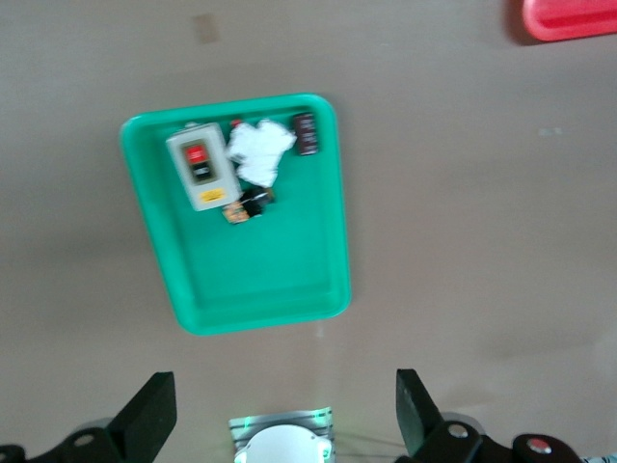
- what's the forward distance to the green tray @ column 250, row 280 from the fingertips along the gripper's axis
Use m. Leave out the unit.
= 0.410
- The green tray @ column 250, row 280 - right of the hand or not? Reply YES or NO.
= NO
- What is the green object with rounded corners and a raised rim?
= It is a shallow plastic tray.
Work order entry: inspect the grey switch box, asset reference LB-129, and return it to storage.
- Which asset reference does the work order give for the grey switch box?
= The work order gives the asset reference LB-129.
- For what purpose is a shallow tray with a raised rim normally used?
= It is normally used to hold, organise or carry small items.
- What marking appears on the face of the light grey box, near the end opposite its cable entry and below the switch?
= There is a yellow label with dark markings on it.
